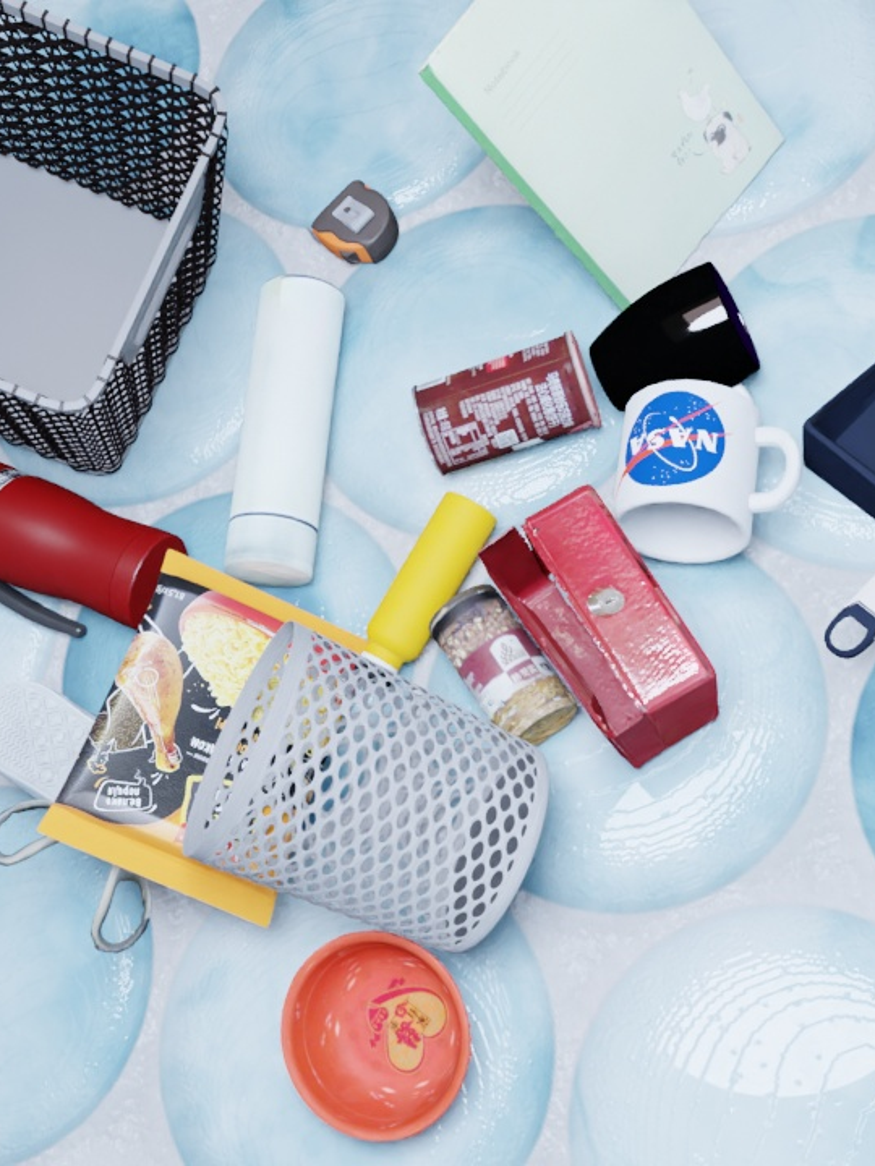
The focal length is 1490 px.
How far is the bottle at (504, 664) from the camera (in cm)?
101.1
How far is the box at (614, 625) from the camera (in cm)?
96.5
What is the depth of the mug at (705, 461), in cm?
98.5
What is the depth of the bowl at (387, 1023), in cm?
95.9
